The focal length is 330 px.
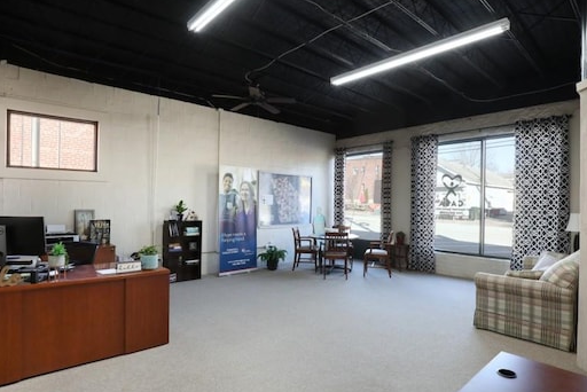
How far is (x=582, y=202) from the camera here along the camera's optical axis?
9.29 feet

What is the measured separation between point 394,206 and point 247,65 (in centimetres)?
442

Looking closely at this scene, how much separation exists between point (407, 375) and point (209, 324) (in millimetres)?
2296

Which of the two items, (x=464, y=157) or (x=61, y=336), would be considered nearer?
(x=61, y=336)

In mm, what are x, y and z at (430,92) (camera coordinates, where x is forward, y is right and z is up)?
(6524, 2779, 2089)

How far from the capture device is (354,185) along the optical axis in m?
8.70

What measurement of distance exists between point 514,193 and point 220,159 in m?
5.67

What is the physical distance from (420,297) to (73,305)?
14.7 feet

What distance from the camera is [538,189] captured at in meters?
5.33

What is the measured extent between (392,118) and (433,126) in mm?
1047

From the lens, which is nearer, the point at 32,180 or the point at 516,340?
the point at 516,340

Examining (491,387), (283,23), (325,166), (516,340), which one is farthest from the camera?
(325,166)

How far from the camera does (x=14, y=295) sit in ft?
8.93

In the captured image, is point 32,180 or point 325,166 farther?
point 325,166

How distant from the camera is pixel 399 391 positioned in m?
2.49

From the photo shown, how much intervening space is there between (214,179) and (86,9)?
3.60 metres

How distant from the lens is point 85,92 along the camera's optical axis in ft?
18.1

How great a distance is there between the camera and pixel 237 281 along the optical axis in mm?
6114

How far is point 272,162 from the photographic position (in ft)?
25.5

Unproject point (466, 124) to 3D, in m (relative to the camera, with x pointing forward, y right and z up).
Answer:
(6.36, 3.43, 1.41)

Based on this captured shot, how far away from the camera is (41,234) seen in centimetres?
303

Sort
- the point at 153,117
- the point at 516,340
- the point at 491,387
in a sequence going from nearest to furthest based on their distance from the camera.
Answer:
the point at 491,387 < the point at 516,340 < the point at 153,117

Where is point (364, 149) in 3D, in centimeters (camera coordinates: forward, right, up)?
(830, 182, 118)
